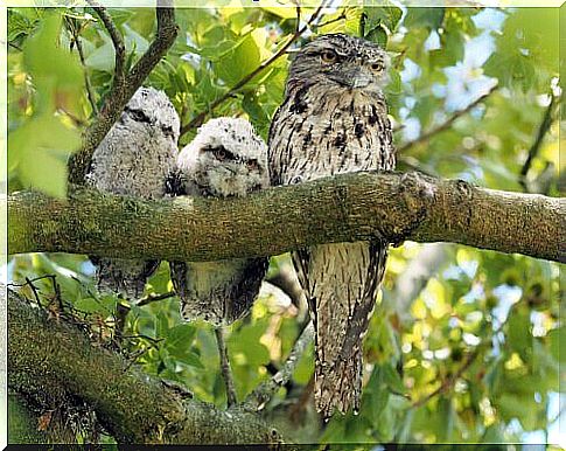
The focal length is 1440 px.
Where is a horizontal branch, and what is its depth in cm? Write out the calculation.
Location: (288, 220)
Edge pixels: (8, 229), (564, 215)
Size in the image = √((564 − 8)² + (229 − 215)²) = 556 px
Real size ≈ 65.0 cm
Distance = focal length × real size / size in the image = 1440 × 65.0 / 556 = 168.3 cm
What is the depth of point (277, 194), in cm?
169.4
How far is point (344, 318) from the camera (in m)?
1.975
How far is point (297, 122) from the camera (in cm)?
197.4
